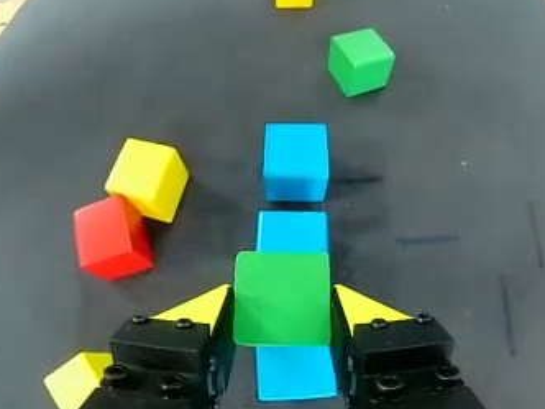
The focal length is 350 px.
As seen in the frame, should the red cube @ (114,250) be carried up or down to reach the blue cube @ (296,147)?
up
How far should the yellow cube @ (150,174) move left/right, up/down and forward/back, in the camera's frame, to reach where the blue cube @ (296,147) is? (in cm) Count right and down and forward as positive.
[+7.1, -1.4, +1.0]
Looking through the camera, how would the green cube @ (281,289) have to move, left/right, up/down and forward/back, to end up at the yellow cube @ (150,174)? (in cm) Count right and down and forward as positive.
[-6.6, -3.4, +5.5]
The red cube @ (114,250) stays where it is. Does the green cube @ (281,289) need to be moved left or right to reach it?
left
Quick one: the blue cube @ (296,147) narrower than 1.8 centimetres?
No
